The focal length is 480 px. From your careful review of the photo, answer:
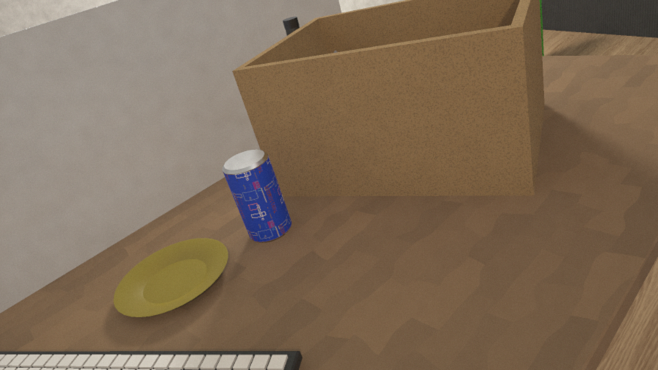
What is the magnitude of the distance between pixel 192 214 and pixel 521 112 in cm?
55.2

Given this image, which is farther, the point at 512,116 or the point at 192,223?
the point at 192,223

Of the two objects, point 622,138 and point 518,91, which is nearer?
point 518,91

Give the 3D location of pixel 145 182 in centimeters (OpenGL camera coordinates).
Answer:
(-42.5, 0.6, -111.4)

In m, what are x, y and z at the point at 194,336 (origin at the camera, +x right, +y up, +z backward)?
(-0.157, -0.176, -0.560)

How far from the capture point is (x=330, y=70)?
64.9 centimetres

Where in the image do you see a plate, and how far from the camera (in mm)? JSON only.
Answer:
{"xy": [170, 277], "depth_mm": 673}

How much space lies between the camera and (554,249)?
533 millimetres

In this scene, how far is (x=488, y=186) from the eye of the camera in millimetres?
648

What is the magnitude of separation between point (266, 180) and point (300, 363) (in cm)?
26.1

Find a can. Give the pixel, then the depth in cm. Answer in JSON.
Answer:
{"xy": [257, 195], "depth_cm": 65.6}

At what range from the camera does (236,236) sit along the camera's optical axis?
2.401 ft

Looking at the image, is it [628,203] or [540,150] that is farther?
[540,150]

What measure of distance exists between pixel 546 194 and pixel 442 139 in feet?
0.496

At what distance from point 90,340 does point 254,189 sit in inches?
10.93

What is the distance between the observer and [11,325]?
67.9cm

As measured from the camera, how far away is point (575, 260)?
0.510 meters

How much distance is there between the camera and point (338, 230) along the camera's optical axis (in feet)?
2.213

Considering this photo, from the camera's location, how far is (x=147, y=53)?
1.065 m
